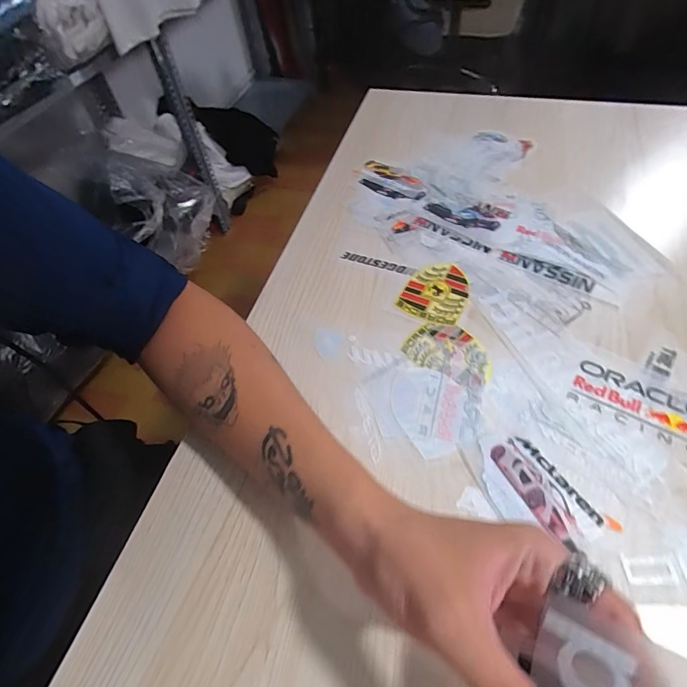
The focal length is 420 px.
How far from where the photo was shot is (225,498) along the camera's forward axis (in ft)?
0.991

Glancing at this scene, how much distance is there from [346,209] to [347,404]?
0.805 ft

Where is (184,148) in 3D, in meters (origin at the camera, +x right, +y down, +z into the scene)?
(-0.513, -0.628, 1.337)

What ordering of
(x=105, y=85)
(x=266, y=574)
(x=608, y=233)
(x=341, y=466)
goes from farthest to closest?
(x=105, y=85) → (x=608, y=233) → (x=266, y=574) → (x=341, y=466)

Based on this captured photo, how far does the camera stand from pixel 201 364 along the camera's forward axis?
0.290m

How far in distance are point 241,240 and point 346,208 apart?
3.722ft

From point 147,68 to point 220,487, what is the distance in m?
1.568

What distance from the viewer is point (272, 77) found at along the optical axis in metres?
2.001

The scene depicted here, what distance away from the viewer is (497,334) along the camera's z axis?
14.40 inches

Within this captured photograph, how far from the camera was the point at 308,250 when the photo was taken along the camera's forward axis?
17.26 inches

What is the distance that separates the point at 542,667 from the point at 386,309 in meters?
0.279

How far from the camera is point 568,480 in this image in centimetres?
29.0

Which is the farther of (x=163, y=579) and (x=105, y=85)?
(x=105, y=85)

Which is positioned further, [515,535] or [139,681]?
[139,681]

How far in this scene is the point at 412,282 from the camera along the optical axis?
40.6 centimetres

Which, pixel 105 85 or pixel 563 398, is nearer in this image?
pixel 563 398

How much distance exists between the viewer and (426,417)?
32.3cm

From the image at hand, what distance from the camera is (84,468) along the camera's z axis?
428 millimetres

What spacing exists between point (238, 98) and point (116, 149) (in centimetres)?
100.0

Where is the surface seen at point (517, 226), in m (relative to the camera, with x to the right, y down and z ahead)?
(0.181, -0.122, 0.434)

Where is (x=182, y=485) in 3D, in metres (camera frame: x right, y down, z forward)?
(-0.120, 0.107, 0.311)

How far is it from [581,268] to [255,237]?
4.152 feet

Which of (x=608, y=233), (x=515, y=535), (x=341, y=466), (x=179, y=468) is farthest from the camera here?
(x=608, y=233)
